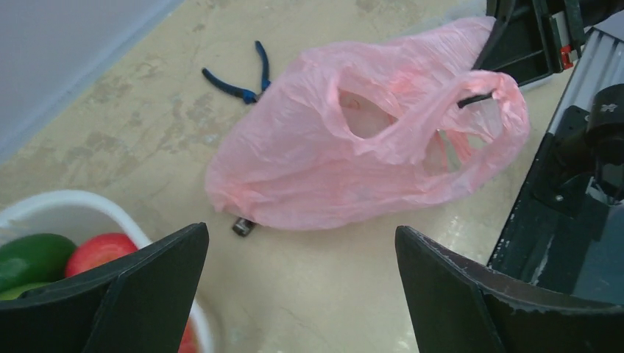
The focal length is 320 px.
**Question:** In this picture, how far from the camera is the small dark metal cylinder near (x=243, y=226)?
**Answer:** 44.0 cm.

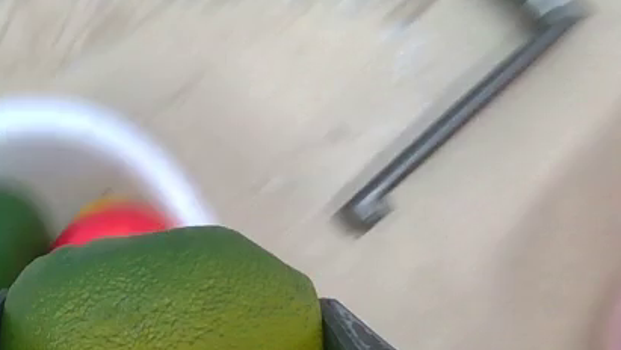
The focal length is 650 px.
**Question:** In this picture, how far from the camera is the white tub near (x=49, y=128)?
**Answer:** 28.5 cm.

